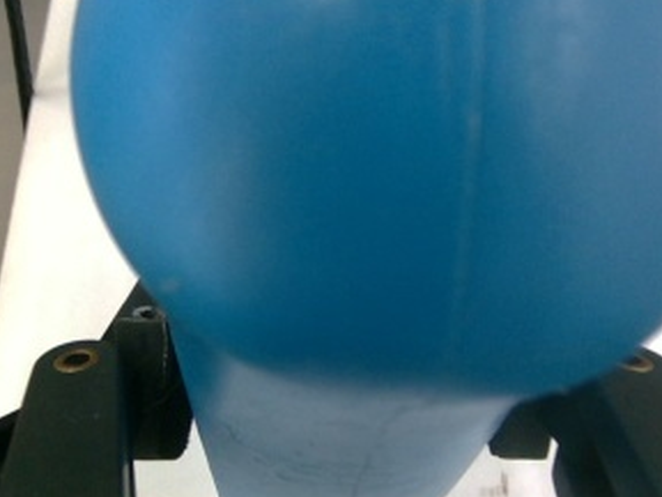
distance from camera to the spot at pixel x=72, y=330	0.26 m
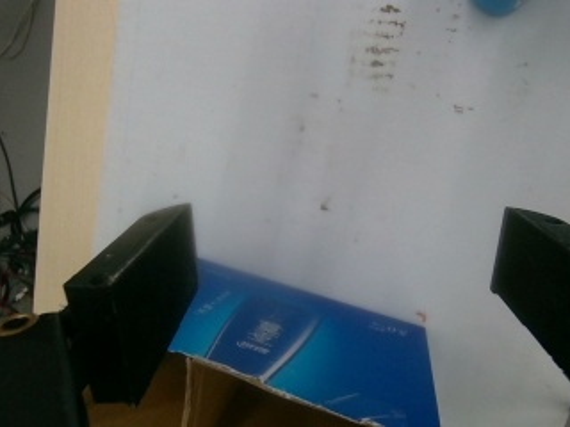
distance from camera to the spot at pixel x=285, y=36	0.35 m
